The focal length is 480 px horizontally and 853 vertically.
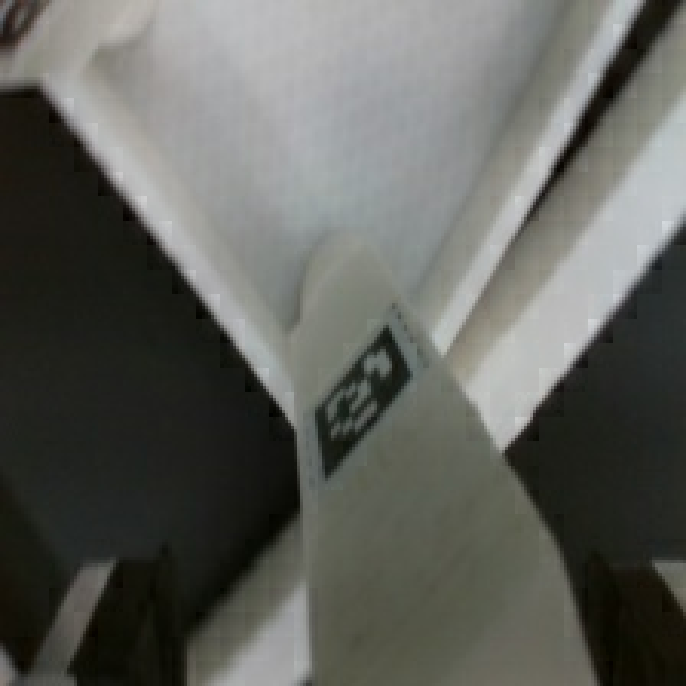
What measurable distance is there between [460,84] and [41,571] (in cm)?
19.4

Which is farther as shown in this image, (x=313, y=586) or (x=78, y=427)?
(x=78, y=427)

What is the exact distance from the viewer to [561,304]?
16.8 cm

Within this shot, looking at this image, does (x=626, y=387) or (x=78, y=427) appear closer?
(x=78, y=427)

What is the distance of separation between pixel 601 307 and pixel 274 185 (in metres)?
0.118

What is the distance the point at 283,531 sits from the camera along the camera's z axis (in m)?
0.203

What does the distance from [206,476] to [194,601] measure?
0.034 m

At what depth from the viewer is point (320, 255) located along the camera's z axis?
17.7 centimetres

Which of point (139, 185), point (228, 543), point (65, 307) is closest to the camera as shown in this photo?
point (139, 185)

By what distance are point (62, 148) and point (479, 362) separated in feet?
0.490

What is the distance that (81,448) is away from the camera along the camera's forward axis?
186 millimetres

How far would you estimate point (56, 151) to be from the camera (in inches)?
6.54

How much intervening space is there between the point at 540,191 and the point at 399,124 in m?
0.056

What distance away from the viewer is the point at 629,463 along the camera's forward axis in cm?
21.9

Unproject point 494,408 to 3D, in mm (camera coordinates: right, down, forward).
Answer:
(52, 14, 172)

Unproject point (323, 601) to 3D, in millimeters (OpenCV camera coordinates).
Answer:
(-4, 23, 75)

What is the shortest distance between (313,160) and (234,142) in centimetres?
2.8

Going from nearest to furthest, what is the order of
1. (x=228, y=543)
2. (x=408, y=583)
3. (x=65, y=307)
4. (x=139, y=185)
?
(x=408, y=583) < (x=139, y=185) < (x=65, y=307) < (x=228, y=543)

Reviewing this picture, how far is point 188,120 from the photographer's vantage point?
0.168 m

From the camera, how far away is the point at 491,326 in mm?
170

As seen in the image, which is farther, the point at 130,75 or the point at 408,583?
the point at 130,75

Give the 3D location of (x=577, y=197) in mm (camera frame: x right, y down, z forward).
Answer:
(81, -28, 171)

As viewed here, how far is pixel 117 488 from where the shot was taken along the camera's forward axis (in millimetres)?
191
